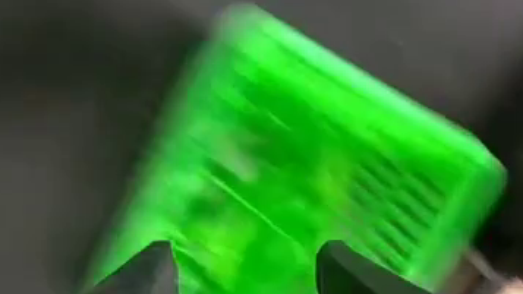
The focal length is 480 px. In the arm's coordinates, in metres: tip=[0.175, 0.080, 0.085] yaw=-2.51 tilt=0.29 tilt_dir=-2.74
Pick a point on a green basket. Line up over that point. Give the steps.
Green basket: at (330, 217)
Spot straight below the gripper: (170, 139)
Error right in the image ≈ 0.057 m
Error up in the image ≈ -0.028 m
Image right, in the arm's axes = (cos(yaw), sin(yaw)) = (cos(-2.51), sin(-2.51)) = (-0.807, -0.590)
Image up, in the arm's axes = (-sin(yaw), cos(yaw)) = (0.590, -0.807)
Move = error right · image right + error up · image up = 0.057 · (-0.807, -0.590) + (-0.028) · (0.590, -0.807) = (-0.063, -0.011) m
Target = tip + move = (0.175, 0.080) + (-0.063, -0.011) = (0.112, 0.069) m
Distance to move = √((-0.063)² + (-0.011)²) = 0.064 m
Lined up to begin with (within 0.02 m)? 0.064 ≥ 0.02, so no
